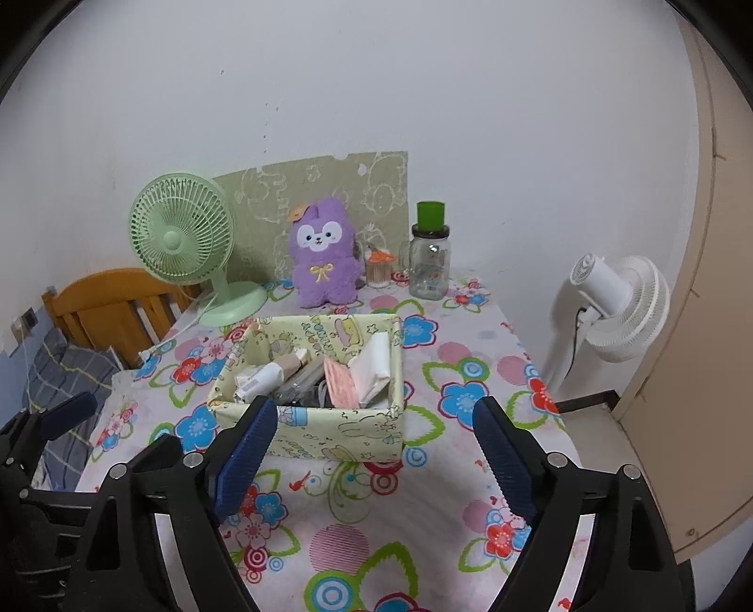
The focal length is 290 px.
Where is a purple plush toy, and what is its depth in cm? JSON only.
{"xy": [323, 234], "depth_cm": 53.7}
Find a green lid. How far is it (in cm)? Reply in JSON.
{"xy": [429, 211], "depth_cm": 47.5}
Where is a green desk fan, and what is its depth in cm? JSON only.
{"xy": [181, 230], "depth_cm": 37.9}
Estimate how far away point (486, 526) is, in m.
0.216
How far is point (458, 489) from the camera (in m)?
0.255
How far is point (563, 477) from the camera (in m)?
0.060
